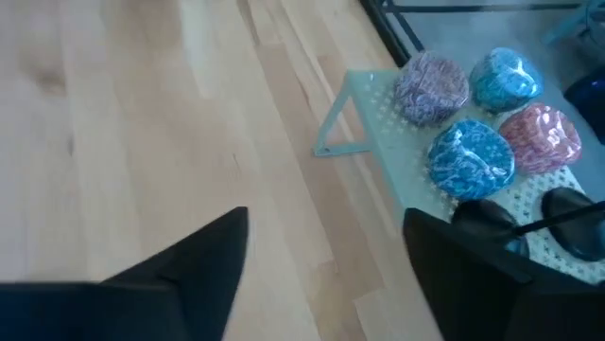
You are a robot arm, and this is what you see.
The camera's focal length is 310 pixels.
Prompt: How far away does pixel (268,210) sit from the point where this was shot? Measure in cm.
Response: Close to 35.1 centimetres.

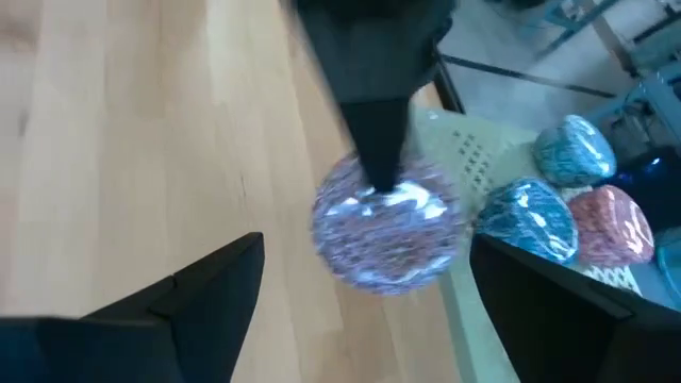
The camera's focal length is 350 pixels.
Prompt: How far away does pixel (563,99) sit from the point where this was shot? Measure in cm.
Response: Close to 268.9 centimetres.

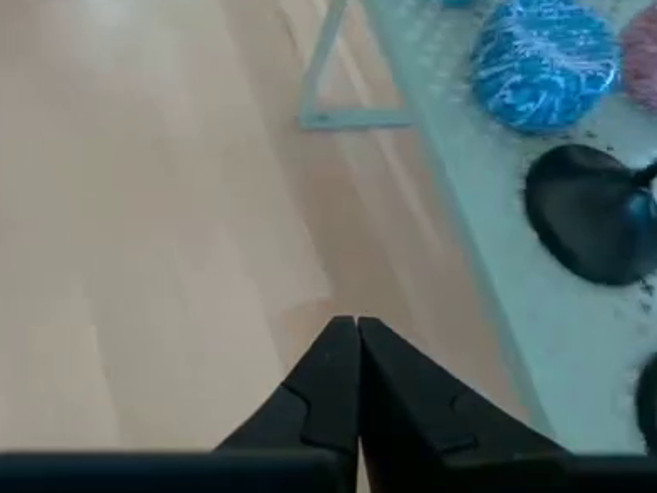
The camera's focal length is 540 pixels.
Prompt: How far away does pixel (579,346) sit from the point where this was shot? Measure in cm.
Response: Close to 21.8 centimetres.

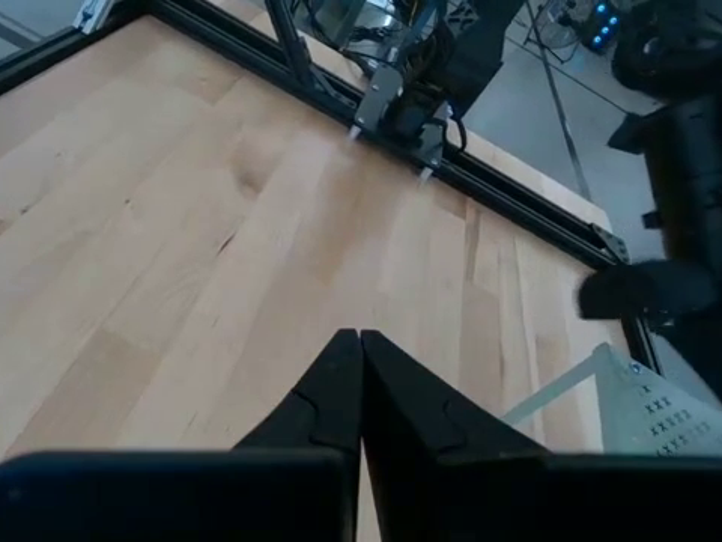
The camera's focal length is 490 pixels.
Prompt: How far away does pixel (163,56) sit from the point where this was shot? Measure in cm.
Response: Close to 53.7 centimetres.

